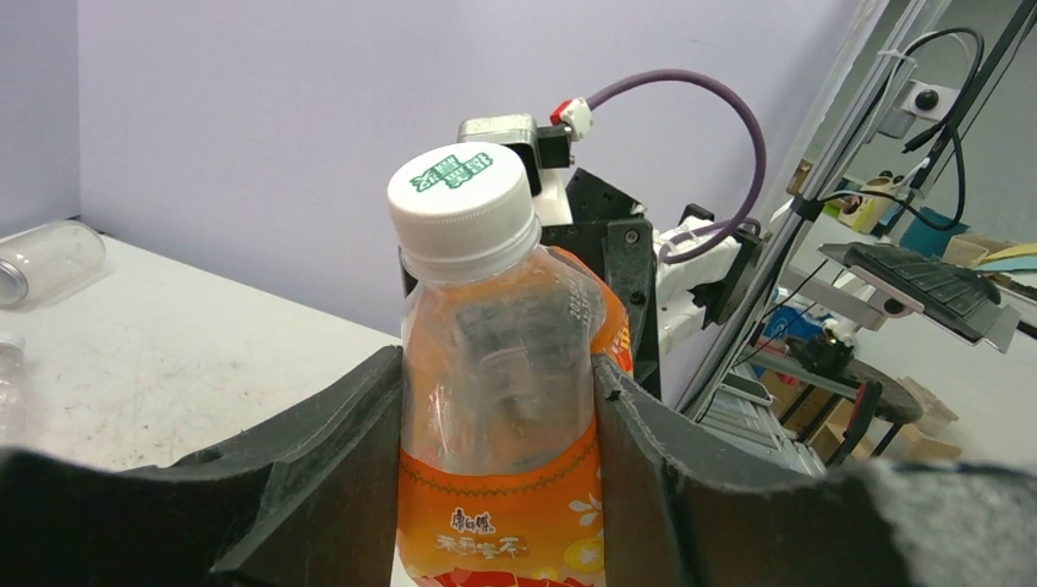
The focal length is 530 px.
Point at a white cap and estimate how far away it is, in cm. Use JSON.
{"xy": [466, 223], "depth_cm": 10.5}
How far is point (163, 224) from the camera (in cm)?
84.0
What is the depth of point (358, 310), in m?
0.875
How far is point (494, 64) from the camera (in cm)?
71.6
